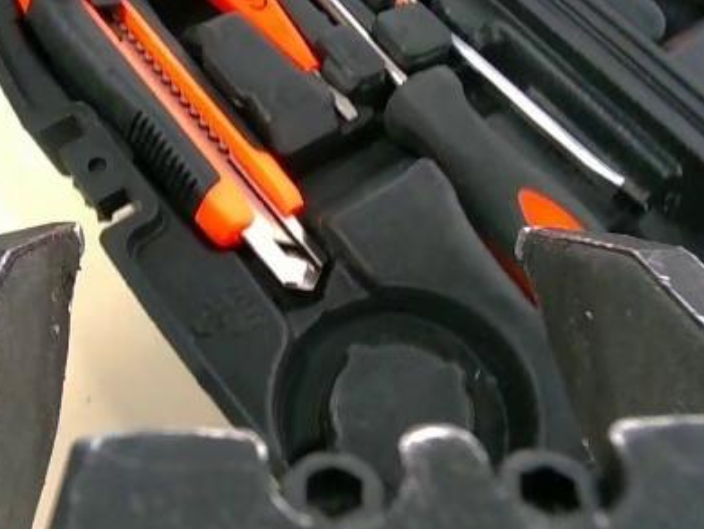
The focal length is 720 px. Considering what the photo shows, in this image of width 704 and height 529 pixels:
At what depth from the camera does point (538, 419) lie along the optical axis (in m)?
0.166

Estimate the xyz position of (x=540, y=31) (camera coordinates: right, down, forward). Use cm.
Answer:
(5.5, -6.9, 21.5)

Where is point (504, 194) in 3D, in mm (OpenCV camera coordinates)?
(38, -18, 187)

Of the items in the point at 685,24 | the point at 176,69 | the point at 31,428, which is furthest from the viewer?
the point at 685,24

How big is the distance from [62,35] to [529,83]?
13.6 centimetres

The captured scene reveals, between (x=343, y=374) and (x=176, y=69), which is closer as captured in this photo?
(x=343, y=374)

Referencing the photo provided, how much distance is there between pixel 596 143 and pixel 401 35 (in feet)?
0.207

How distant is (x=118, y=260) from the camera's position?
0.164 metres

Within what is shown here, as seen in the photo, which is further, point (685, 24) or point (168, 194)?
point (685, 24)

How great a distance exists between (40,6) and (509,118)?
13.8 cm

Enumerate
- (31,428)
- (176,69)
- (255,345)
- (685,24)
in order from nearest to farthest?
(31,428)
(255,345)
(176,69)
(685,24)

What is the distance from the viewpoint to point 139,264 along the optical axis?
0.547 feet

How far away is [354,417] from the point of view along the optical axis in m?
0.166

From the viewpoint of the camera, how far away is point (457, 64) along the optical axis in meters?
0.218

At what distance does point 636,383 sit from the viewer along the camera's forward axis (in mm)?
81

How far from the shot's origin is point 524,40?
0.216m

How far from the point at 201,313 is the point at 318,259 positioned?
3.4 centimetres

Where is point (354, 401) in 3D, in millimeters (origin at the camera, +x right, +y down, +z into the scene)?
(1, 31, 167)

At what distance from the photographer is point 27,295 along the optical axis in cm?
7.7

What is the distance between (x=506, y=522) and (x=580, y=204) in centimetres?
15.2

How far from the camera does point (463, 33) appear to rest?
0.717 feet

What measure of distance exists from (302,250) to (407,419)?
0.159 feet

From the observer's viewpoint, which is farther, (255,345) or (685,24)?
(685,24)
